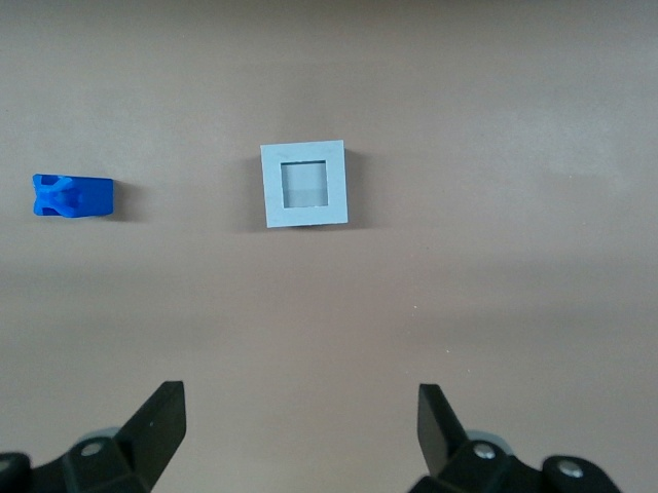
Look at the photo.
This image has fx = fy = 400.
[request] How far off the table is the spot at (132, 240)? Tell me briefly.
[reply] Its height is 0.0 in.
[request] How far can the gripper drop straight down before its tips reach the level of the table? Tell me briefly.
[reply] I'd estimate 14.5 in.
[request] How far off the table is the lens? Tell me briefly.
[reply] The camera is at 20.3 in.
